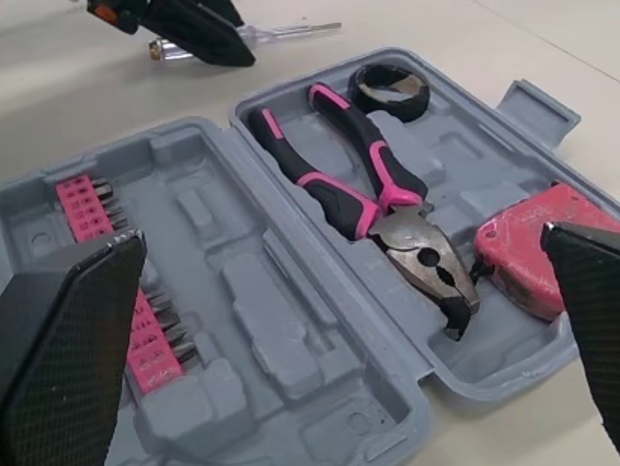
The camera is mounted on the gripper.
Query: Let me know the depth of the point at (228,226). Answer in a sentence.
Result: The scene depth at the point at (228,226) is 26.9cm.
Query: Let me know the depth of the point at (432,2). Answer in a sentence.
Result: The scene depth at the point at (432,2) is 43.3cm.
Query: Let me know the depth of the point at (403,299). Answer in a sentence.
Result: The scene depth at the point at (403,299) is 23.7cm.
Query: Let me know the depth of the point at (534,190). Answer in a sentence.
Result: The scene depth at the point at (534,190) is 28.1cm.
Query: Let me know the depth of the point at (531,98). Answer in a sentence.
Result: The scene depth at the point at (531,98) is 29.7cm.
Query: Let me know the depth of the point at (444,0). Answer in a sentence.
Result: The scene depth at the point at (444,0) is 43.4cm.
Query: Guess how far the point at (257,240) is from the lens. Answer in a sentence.
Result: From where the picture was taken, the point at (257,240) is about 26.2cm away.
Query: need distance the point at (432,2) to the point at (228,226)
Answer in a sentence.
Result: The 3D distance between the point at (432,2) and the point at (228,226) comes to 26.6cm.
